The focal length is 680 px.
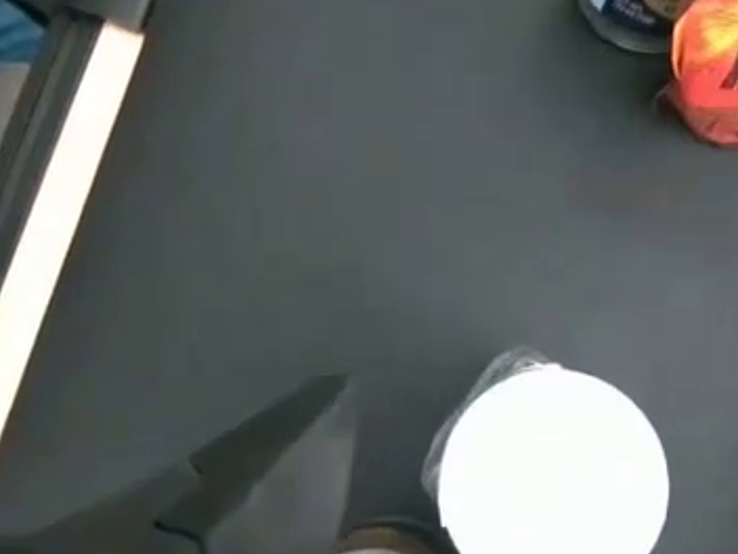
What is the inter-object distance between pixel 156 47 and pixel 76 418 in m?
0.14

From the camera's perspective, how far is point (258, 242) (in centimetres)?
25.2

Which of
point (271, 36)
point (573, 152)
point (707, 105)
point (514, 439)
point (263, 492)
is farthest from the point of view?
point (271, 36)

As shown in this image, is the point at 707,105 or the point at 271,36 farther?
the point at 271,36

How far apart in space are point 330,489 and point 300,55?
7.75 inches

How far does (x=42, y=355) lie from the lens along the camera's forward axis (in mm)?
257

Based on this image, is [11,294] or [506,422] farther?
[11,294]

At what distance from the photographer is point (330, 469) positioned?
0.10 meters

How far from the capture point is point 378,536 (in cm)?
20.5

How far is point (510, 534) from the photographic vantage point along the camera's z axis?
124 millimetres

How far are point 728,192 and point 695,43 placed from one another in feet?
0.24

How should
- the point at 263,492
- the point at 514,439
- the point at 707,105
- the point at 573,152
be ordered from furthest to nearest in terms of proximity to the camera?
1. the point at 573,152
2. the point at 707,105
3. the point at 514,439
4. the point at 263,492

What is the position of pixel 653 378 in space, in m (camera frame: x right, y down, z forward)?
(0.099, 0.036, 0.226)

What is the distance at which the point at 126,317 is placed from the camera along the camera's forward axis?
0.836ft

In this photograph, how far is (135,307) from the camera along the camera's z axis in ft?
0.84

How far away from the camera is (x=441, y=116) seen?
0.25 meters

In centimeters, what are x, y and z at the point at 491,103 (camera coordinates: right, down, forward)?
(4.6, -6.3, 24.7)

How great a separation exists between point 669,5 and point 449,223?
3.97 inches

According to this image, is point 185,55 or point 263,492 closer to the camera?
point 263,492

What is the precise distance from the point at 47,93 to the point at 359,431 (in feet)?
0.55

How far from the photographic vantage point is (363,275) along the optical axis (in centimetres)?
24.5

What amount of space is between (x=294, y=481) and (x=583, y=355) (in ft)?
0.55

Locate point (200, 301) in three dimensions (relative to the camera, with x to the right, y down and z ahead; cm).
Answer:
(-5.8, 0.9, 25.2)
